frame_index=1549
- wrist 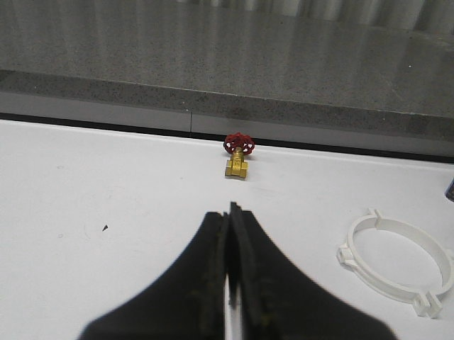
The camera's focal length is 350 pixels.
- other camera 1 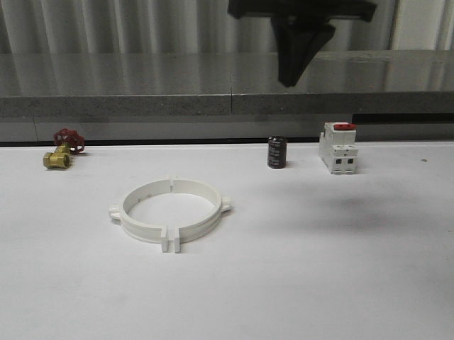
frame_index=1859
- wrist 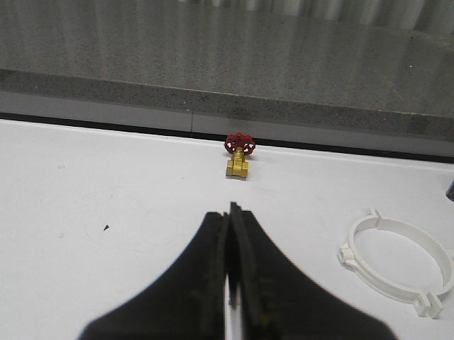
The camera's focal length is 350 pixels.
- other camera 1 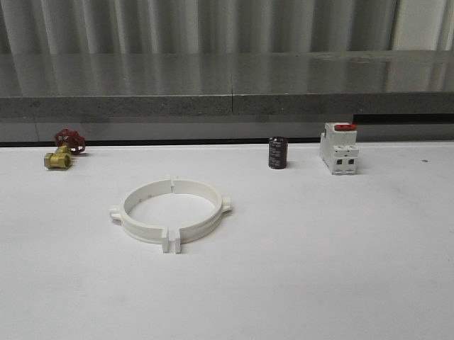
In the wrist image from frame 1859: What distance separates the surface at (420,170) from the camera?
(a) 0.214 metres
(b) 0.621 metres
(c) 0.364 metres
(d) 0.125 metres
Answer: b
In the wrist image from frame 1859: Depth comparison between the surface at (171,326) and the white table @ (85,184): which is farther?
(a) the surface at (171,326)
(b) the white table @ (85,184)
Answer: b
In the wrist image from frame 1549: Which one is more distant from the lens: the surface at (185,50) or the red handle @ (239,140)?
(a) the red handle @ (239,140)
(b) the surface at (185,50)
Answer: b
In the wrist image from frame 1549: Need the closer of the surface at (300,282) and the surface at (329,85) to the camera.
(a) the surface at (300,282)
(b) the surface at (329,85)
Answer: a
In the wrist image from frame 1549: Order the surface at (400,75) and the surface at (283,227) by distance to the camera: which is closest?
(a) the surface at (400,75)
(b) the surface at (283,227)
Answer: b
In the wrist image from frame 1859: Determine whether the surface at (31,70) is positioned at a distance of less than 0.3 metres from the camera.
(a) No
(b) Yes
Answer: a
